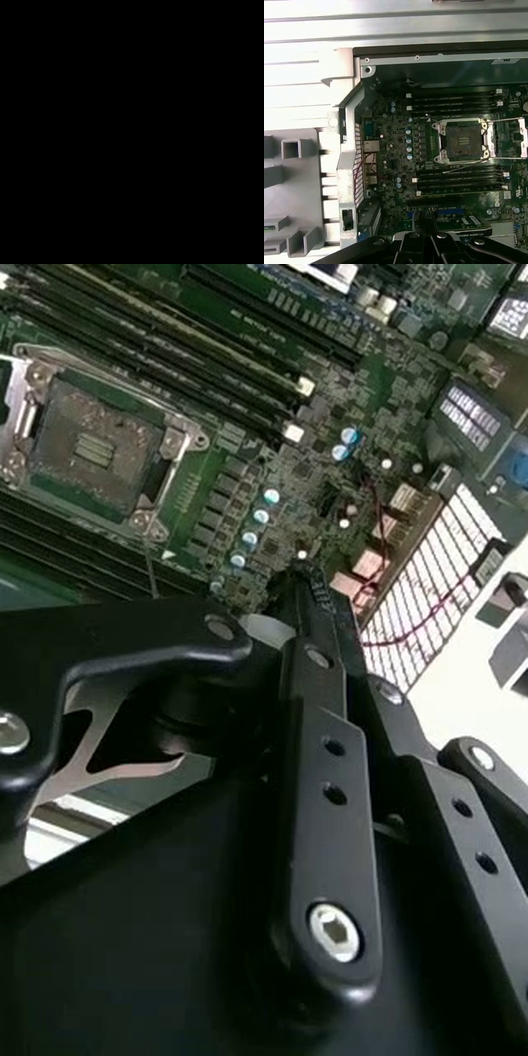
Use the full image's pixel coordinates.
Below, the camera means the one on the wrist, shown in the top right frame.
Seen from the camera, the point at (414, 114) lies at a depth of 14 in.
Seen from the camera, the point at (287, 100) lies at a depth of 16 in.
Seen from the camera, the square black-framed socket located at (463, 141) lies at a depth of 14 in.
Seen from the camera, the point at (498, 29) lies at a depth of 15 in.
Seen from the camera, the point at (513, 30) lies at a depth of 15 in.
Seen from the camera, the point at (352, 61) lies at a depth of 9 in.
